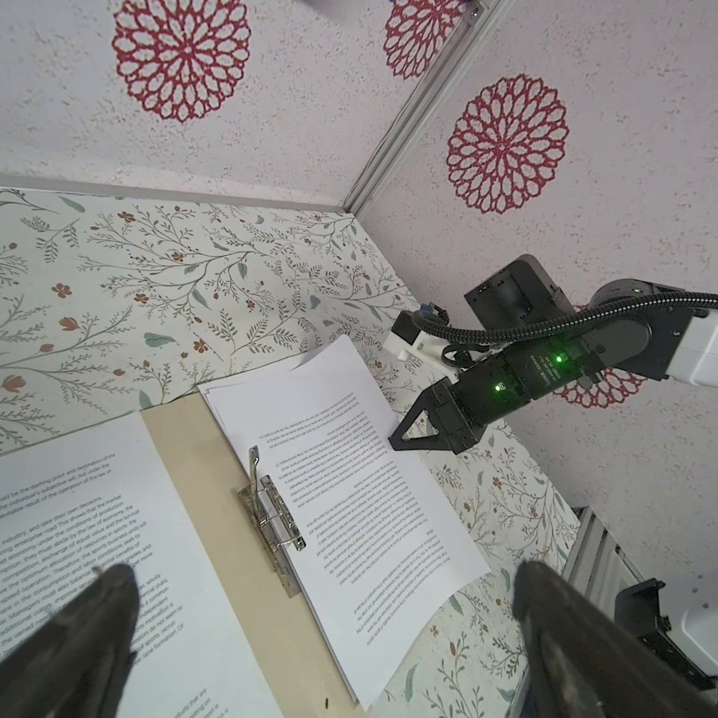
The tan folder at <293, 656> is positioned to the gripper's left.
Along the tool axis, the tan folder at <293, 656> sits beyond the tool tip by 13 cm.
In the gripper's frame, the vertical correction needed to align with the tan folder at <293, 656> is 27 cm down.
